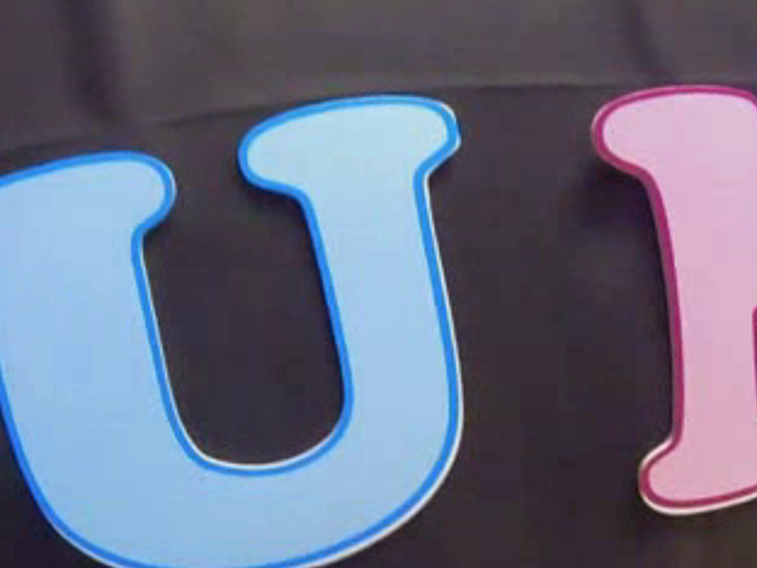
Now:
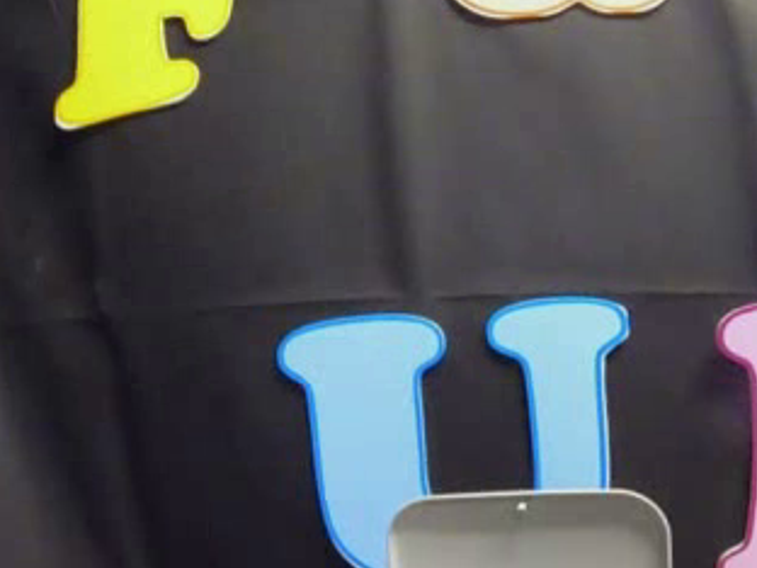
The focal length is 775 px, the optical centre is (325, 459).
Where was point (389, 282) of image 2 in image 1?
[85, 113]
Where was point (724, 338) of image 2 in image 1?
[603, 140]
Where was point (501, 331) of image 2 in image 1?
[261, 156]
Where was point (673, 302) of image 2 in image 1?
[519, 98]
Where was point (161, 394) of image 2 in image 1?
out of view
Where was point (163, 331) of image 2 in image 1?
out of view
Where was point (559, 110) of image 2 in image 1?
out of view
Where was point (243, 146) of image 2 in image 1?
out of view
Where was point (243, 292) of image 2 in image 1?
out of view
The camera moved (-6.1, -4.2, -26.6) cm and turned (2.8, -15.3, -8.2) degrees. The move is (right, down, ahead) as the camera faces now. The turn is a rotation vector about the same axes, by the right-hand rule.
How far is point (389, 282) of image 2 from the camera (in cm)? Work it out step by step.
Same point in image 1: (85, 113)
Lens distortion: too large to triangulate
Estimated depth: about 72.7 cm
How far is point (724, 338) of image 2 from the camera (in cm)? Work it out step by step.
Same point in image 1: (603, 140)
Lens distortion: too large to triangulate
Estimated depth: about 63.6 cm
